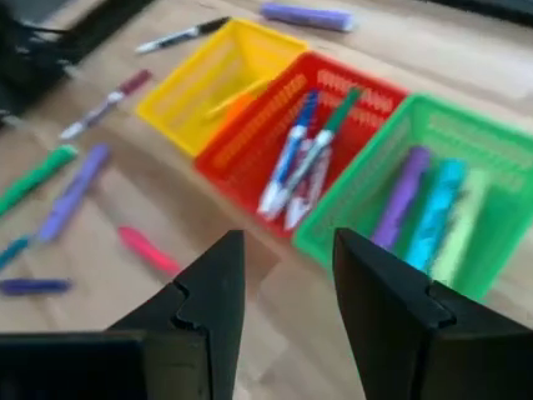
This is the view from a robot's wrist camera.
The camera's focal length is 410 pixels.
**Question:** If I flick the green basket at (526, 163) sideways toward whichever left-or-right border of the image is closest, does it go left or right?
**Answer:** Right

**Question:** For a person standing where the camera is and facing the same way, which hand, right or left, is nearer to the green basket at (526, 163)?
**Answer:** Right

